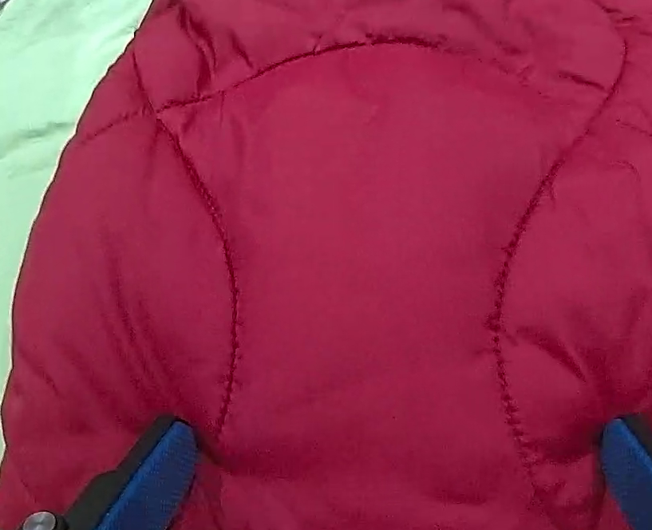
viewer distance to pixel <151, 142> (mm): 142
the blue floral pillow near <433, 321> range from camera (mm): not visible
red quilted jacket (x, y): <432, 211>
